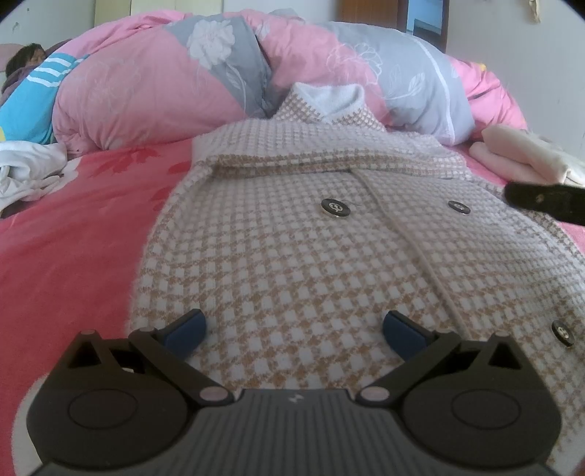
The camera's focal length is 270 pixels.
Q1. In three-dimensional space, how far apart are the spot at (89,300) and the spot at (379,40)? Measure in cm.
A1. About 64 centimeters apart.

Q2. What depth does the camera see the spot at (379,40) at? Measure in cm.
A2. Its depth is about 43 centimeters.

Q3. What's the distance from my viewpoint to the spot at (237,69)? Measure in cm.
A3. Roughly 43 centimeters.

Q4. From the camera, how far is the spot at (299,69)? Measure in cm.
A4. It's 44 centimeters away.

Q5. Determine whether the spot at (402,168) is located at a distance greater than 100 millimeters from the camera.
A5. yes

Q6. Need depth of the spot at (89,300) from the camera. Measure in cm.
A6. 15 centimeters.

